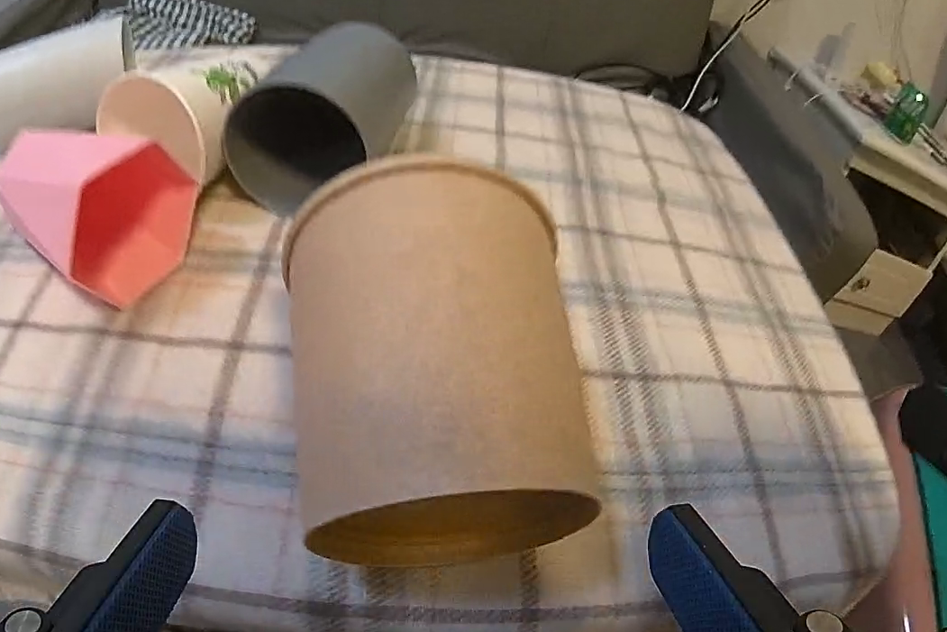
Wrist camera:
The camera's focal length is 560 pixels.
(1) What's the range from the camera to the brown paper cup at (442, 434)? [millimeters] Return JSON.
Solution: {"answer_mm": 106}
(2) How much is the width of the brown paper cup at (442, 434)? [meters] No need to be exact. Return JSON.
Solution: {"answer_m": 0.07}
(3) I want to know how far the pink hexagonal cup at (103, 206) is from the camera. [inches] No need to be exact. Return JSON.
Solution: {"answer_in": 7}
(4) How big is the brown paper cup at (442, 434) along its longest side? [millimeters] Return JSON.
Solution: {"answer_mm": 108}
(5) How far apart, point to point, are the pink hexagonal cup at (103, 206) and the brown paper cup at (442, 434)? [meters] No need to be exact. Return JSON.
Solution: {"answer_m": 0.15}
